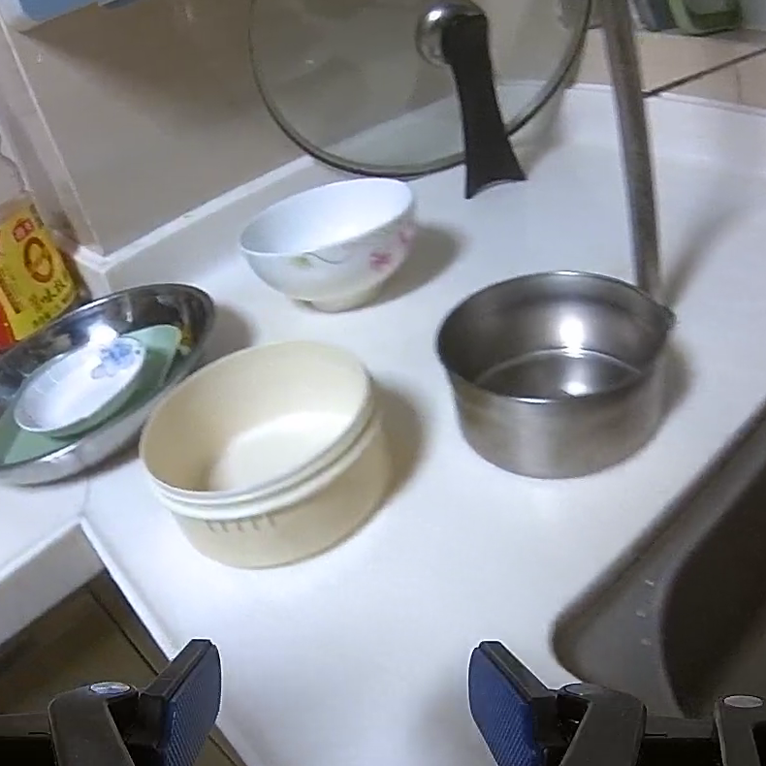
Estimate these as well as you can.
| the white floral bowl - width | 0.109 meters |
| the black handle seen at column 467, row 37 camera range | 0.495 meters |
